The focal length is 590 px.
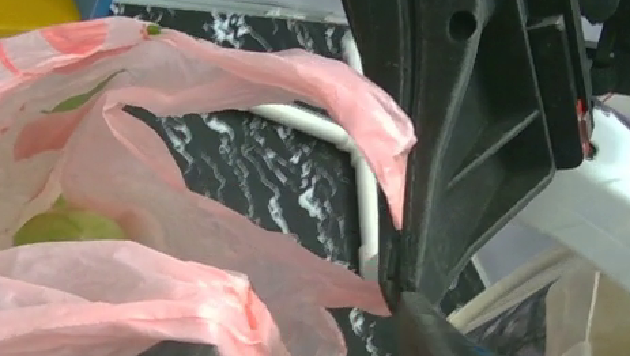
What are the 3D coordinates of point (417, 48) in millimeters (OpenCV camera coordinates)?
(30, -38, 175)

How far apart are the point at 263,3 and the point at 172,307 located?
792 millimetres

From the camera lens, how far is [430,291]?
0.521 ft

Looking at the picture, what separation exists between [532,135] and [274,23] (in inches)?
27.42

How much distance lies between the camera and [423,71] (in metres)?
0.170

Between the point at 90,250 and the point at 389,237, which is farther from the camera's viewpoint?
the point at 389,237

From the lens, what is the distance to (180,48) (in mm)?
170

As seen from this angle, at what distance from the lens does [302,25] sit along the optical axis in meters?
0.885

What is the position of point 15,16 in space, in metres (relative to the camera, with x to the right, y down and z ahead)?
(-0.217, -0.116, 0.443)

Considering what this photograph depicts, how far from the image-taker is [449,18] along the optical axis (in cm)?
16.9

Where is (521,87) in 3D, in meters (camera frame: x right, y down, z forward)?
(0.066, -0.029, 0.188)

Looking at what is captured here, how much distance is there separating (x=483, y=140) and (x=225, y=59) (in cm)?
8.2

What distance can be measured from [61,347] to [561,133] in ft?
0.534

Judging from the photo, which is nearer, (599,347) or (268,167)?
(599,347)

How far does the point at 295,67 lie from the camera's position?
6.47 inches

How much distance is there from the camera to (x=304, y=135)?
76.3 cm

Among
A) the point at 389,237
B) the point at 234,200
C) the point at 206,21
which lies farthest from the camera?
the point at 206,21

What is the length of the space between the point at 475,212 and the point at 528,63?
0.162 feet

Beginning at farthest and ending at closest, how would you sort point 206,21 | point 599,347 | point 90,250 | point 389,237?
point 206,21 > point 599,347 > point 389,237 > point 90,250

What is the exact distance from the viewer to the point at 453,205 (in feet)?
0.565

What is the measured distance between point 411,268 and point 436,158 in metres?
0.031

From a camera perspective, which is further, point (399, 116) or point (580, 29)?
point (580, 29)

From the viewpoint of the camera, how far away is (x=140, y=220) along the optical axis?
19.9 centimetres
